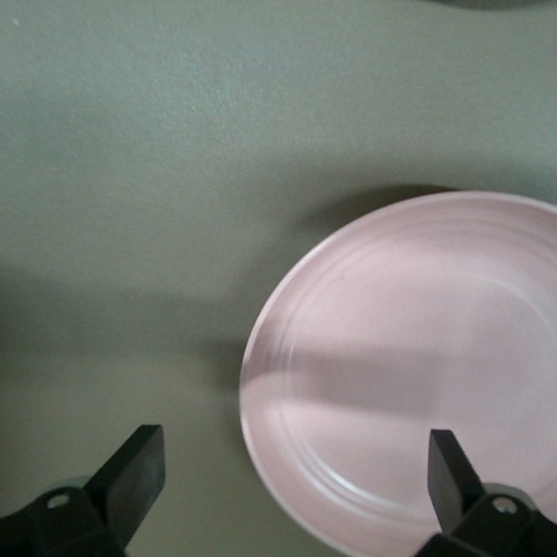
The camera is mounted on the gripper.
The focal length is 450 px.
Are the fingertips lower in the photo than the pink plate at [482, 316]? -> Yes.
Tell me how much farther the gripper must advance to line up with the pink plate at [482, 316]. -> 5.9 centimeters more.
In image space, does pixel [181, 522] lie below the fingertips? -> Yes.
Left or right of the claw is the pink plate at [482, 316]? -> Going by the photo, right.
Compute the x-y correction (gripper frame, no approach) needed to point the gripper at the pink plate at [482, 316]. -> It's 8.7 centimeters right and 4.1 centimeters up in the gripper's frame.
